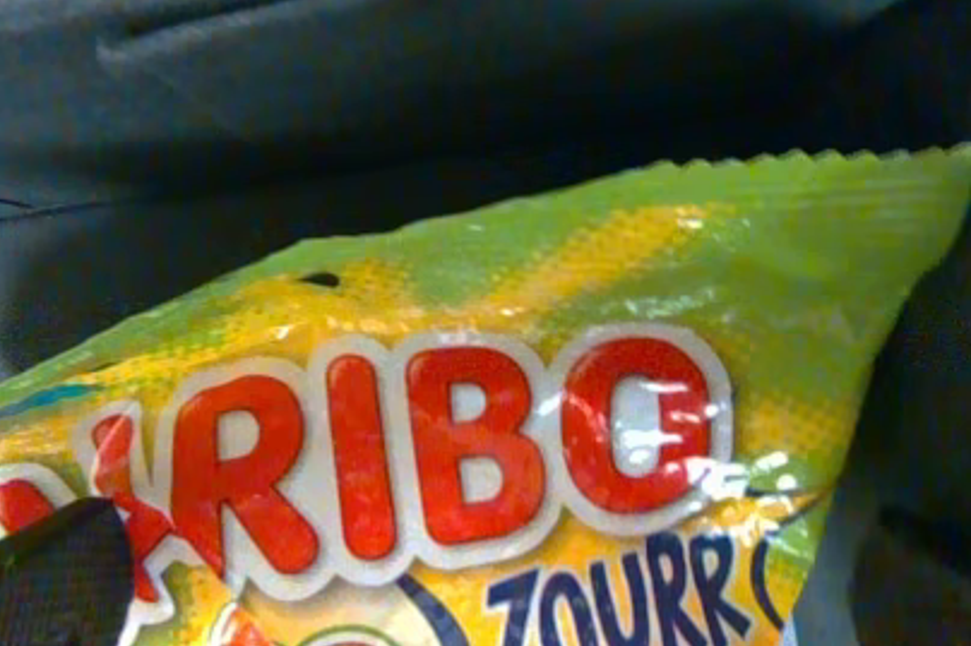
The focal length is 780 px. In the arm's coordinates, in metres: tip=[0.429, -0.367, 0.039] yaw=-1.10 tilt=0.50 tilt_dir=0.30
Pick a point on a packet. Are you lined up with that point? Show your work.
Packet: at (462, 445)
Going straight down, the gripper lands at: (479, 543)
Error right in the image ≈ -0.003 m
Error up in the image ≈ 0.014 m
Image right, in the arm's axes = (cos(yaw), sin(yaw)) = (cos(-1.10), sin(-1.10)) = (0.454, -0.891)
Image up, in the arm's axes = (-sin(yaw), cos(yaw)) = (0.891, 0.454)
Move = error right · image right + error up · image up = -0.003 · (0.454, -0.891) + 0.014 · (0.891, 0.454) = (0.011, 0.009) m
New position = tip + move = (0.429, -0.367) + (0.011, 0.009) = (0.440, -0.358) m
Distance to move = √(0.011² + 0.009²) = 0.014 m
Lined up (within 0.02 m)? 0.014 < 0.02, so yes
